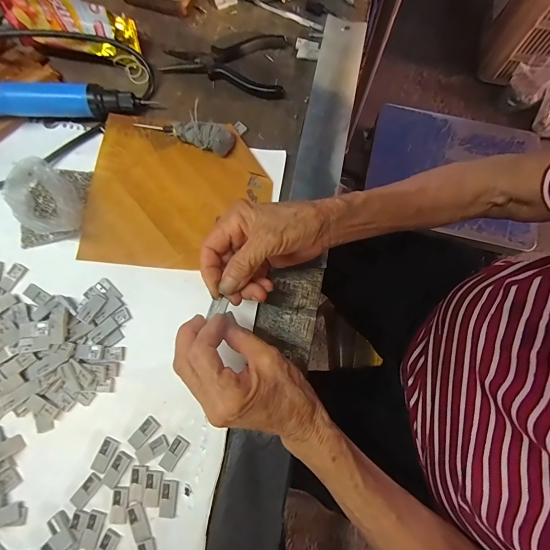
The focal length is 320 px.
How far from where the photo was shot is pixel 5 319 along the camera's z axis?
30.9 cm

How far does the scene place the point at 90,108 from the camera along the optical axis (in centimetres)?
35.8

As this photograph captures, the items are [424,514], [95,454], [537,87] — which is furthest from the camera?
[537,87]

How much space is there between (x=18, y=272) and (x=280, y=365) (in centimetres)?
29.5

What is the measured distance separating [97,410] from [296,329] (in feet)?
0.656

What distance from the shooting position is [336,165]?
0.364 m

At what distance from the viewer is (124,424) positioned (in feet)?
0.966

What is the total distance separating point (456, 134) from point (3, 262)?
1.173 meters

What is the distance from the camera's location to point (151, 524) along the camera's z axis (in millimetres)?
272

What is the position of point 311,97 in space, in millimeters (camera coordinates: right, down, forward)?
(44, -210, 378)

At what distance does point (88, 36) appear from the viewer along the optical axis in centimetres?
36.4

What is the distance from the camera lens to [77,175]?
1.143 ft

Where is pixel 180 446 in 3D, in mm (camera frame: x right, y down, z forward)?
(-86, 156, 289)

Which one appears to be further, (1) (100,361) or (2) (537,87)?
(2) (537,87)

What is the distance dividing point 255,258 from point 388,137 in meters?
0.912

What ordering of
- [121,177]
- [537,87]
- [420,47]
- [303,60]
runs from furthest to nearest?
1. [420,47]
2. [537,87]
3. [303,60]
4. [121,177]

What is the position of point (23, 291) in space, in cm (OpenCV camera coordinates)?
(-25.6, 1.7, 32.5)

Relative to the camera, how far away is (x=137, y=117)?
38.1cm

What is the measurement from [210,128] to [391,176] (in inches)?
30.45

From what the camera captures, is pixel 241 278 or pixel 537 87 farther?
pixel 537 87

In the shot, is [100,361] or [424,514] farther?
[100,361]

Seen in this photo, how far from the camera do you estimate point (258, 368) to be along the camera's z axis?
0.743 ft

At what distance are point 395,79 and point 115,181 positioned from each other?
1.234m
